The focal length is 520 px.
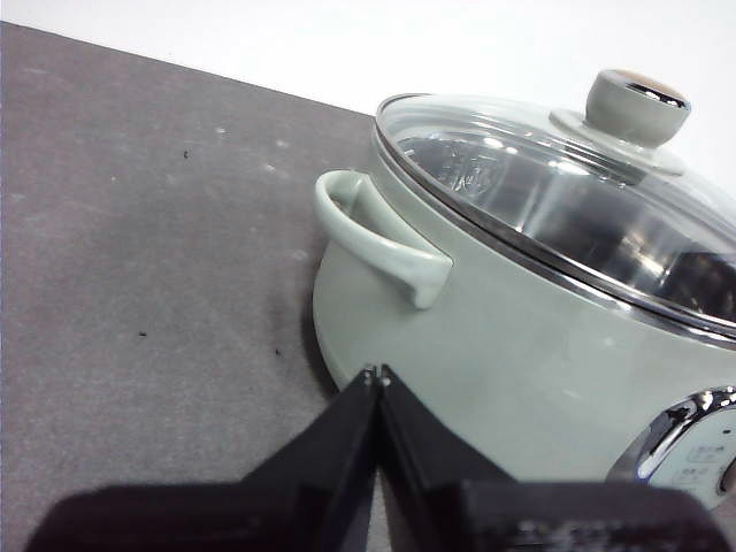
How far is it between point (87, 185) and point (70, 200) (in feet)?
0.082

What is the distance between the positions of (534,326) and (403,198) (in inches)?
2.88

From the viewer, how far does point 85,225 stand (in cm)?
33.7

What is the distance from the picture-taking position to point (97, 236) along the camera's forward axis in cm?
33.3

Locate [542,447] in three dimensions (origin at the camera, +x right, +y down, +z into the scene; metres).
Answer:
(0.065, 0.067, 0.205)

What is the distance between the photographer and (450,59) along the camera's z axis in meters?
0.758

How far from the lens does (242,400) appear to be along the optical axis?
0.263 meters

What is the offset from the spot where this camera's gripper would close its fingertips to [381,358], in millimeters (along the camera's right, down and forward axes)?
(2, 10, 103)

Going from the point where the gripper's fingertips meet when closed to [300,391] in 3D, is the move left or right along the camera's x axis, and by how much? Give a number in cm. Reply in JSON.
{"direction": "left", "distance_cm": 4.1}

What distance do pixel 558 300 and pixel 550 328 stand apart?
0.037 ft

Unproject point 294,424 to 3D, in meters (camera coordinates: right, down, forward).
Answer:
(-0.041, 0.074, 0.261)

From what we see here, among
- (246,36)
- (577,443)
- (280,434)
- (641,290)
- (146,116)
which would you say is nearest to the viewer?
(641,290)

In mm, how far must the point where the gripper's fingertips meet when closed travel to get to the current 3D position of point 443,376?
88

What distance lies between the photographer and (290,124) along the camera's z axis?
0.617m

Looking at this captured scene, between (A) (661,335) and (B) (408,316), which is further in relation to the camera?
(B) (408,316)

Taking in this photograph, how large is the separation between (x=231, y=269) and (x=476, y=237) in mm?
206

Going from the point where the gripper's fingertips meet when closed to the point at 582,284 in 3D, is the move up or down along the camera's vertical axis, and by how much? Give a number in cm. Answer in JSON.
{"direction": "up", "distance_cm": 2.4}

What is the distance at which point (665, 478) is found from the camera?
201 mm

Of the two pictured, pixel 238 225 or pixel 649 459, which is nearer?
pixel 649 459

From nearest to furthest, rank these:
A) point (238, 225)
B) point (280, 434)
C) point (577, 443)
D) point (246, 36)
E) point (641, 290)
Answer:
point (641, 290) → point (577, 443) → point (280, 434) → point (238, 225) → point (246, 36)

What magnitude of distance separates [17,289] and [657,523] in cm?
31.3

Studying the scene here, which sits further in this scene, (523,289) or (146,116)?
(146,116)

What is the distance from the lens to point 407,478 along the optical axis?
0.273ft

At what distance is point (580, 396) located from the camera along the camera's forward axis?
0.192 meters

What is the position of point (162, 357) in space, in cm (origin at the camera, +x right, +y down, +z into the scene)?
(-11.0, 4.1, 27.0)

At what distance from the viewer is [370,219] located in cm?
22.8

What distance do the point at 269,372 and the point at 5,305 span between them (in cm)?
13.7
